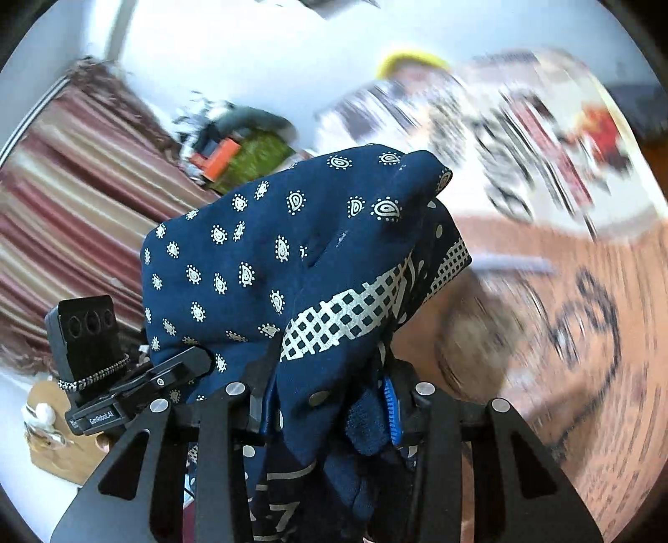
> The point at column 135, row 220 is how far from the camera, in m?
1.356 metres
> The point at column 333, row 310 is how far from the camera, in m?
0.080 metres
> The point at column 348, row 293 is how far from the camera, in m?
0.080 metres
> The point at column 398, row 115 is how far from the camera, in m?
0.476 metres
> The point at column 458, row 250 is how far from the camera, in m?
0.136 metres
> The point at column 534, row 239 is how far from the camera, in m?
0.214 metres
